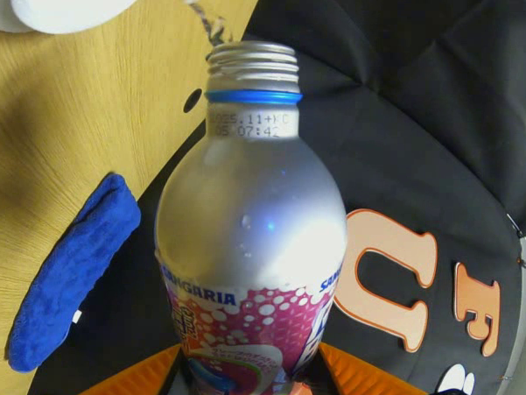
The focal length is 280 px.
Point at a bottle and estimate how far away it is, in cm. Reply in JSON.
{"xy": [251, 230], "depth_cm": 7.1}
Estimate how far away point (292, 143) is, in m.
0.081
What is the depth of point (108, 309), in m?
0.427
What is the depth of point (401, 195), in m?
0.670
